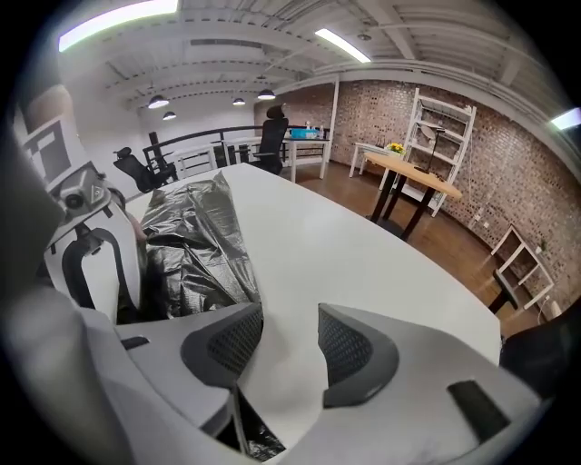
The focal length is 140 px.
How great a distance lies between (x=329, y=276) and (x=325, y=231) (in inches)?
3.18

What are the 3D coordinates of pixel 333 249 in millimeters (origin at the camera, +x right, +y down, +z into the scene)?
(56, 21, 179)

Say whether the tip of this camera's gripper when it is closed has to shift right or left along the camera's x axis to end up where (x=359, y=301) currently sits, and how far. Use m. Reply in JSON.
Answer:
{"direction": "right", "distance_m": 0.076}

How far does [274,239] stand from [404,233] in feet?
5.30

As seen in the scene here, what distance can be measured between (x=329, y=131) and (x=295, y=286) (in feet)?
14.94

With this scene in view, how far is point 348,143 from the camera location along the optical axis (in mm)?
3201

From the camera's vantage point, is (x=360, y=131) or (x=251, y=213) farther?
(x=360, y=131)

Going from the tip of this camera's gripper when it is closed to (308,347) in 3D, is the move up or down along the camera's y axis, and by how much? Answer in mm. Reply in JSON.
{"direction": "down", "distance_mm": 39}

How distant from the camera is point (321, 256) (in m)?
0.17

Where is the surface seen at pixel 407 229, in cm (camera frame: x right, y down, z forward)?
(121.6, -4.9, 119.8)

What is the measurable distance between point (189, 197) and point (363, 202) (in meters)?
2.19

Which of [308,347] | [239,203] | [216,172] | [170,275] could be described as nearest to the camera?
[308,347]

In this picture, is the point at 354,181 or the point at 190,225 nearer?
the point at 190,225

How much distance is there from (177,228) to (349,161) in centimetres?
422.3

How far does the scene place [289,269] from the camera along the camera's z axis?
6.07 inches

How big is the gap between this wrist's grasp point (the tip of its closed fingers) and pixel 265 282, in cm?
3.7

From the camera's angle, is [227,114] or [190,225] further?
[227,114]

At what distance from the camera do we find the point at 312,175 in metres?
2.77

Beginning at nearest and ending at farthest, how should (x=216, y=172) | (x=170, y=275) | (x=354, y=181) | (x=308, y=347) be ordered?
(x=308, y=347) → (x=170, y=275) → (x=216, y=172) → (x=354, y=181)

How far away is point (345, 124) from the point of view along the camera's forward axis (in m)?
2.99

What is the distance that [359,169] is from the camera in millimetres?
3315

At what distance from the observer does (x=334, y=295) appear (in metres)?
0.13

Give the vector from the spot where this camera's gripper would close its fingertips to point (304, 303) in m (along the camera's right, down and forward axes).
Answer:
(0.019, 0.014, 0.016)

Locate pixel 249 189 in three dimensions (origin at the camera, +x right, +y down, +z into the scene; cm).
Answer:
(-10.6, -11.0, 32.0)

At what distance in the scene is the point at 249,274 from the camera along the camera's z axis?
5.62 inches

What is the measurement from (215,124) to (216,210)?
6.87 metres

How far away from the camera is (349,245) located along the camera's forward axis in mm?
185
